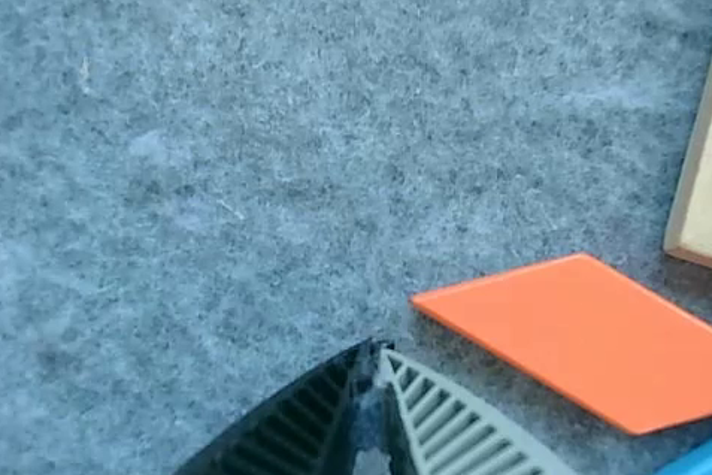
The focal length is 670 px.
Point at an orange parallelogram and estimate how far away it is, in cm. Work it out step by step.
Position in the image: (567, 320)
Edge pixels: (573, 401), (641, 285)
Size in the image = √((641 - 573)² + (401 - 285)²) = 134 px
Real size ≈ 2.5 cm
Distance from the camera = focal length × real size / size in the image = 670 × 2.5 / 134 = 12.5 cm
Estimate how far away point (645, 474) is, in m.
0.130
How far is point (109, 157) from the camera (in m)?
0.134
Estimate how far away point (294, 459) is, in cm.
9.5
